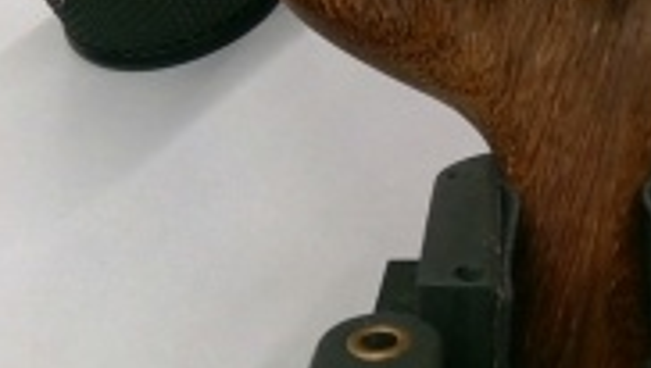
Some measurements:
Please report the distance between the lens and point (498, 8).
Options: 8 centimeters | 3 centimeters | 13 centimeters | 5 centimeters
8 centimeters
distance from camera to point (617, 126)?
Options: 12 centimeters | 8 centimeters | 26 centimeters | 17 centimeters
8 centimeters
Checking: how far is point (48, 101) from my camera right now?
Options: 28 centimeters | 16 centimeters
28 centimeters
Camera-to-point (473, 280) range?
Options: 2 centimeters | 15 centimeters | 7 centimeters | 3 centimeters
7 centimeters
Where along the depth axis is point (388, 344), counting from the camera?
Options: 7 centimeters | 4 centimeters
7 centimeters
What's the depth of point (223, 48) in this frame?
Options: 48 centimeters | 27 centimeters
27 centimeters
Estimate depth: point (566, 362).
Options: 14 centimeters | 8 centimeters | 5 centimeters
8 centimeters
